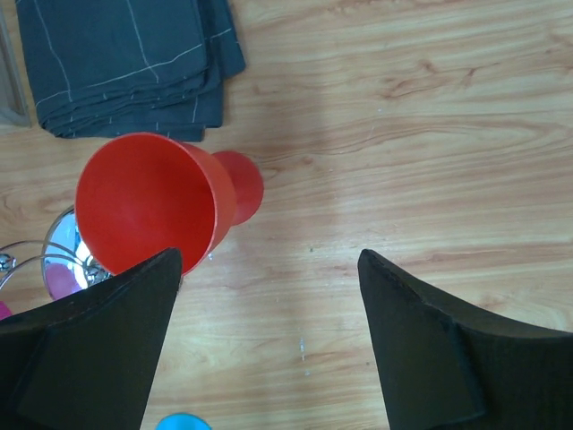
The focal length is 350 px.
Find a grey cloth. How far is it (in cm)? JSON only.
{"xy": [118, 67], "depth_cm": 32.3}
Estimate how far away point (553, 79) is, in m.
0.313
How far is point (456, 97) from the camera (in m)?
0.322
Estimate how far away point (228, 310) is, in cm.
37.0
